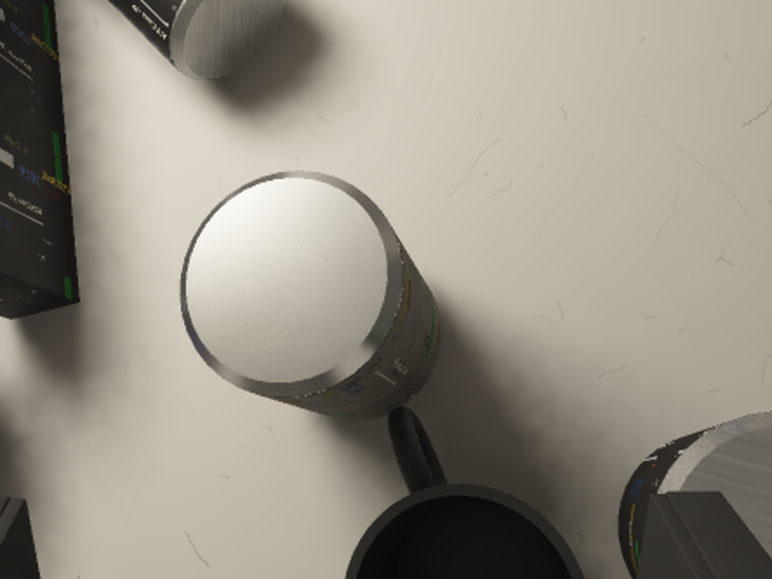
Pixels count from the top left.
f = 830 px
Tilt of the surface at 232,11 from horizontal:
90°
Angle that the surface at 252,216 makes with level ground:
0°
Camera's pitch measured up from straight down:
16°
